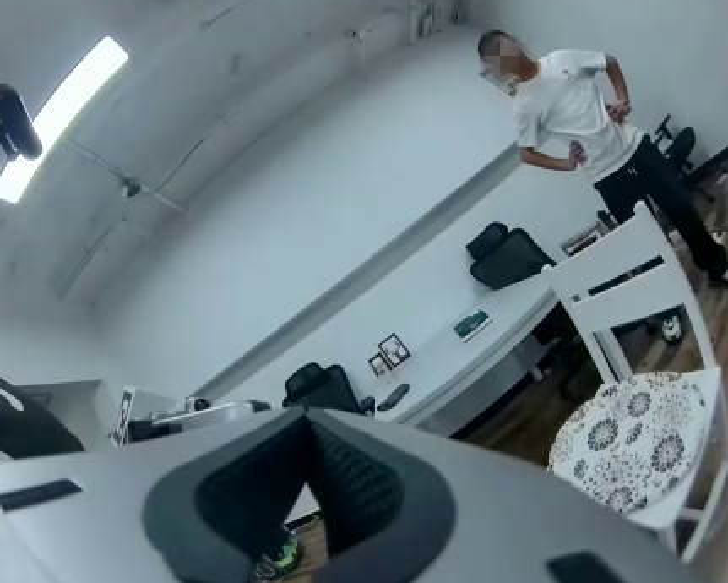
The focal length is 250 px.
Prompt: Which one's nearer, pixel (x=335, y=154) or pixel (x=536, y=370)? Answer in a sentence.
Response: The nearer one is pixel (x=536, y=370).

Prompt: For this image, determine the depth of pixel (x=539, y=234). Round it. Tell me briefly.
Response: 175 cm from the camera.

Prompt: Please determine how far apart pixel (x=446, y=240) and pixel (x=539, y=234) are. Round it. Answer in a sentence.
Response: It comes to 73 cm.

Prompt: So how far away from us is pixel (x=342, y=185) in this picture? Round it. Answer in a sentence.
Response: The camera is 184 cm from pixel (x=342, y=185).

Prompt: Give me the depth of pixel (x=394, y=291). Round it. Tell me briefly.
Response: Looks like 179 cm.

